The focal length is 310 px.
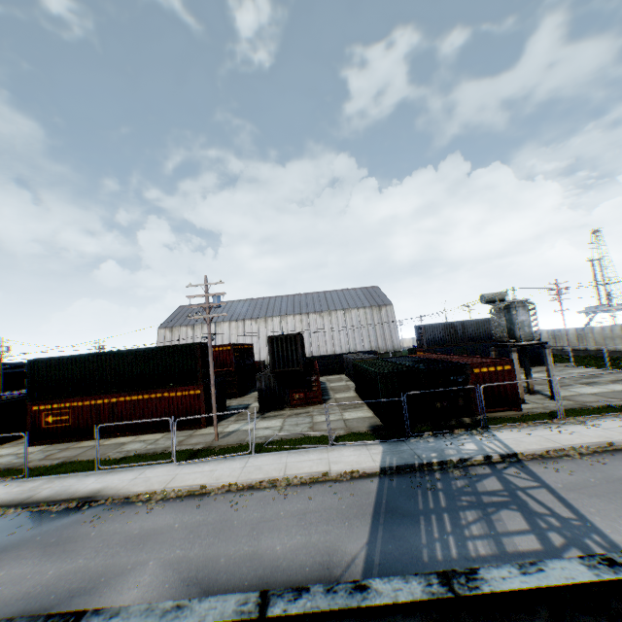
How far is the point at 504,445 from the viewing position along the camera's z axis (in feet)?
42.8

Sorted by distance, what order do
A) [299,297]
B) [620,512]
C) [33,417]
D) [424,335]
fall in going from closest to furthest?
[620,512], [33,417], [424,335], [299,297]

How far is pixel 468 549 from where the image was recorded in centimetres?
743

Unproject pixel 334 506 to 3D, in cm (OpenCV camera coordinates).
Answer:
(76, 629, 998)

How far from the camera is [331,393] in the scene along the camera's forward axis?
3092 cm

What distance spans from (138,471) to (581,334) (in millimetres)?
49441

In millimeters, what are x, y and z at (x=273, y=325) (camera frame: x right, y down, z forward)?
(-7508, 2828, 62406)

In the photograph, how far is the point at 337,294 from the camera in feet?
233

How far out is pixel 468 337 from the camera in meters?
37.3

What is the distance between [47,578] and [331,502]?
7798 mm

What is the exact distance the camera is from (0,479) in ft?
49.1

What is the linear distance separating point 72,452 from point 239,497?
46.9 feet

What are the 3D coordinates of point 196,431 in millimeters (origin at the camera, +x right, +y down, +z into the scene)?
(-7642, 8097, 20812)

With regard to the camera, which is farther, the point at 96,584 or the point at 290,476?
the point at 290,476

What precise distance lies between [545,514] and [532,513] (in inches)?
12.4

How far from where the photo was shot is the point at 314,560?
7.62 meters

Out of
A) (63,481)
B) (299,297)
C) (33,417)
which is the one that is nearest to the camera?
(63,481)

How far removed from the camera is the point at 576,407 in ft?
57.1

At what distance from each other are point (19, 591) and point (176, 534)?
11.6 ft

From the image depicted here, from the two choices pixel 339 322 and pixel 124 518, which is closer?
pixel 124 518

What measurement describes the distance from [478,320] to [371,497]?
109 feet

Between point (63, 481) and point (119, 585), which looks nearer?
point (119, 585)

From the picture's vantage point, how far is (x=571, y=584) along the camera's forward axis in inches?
74.9
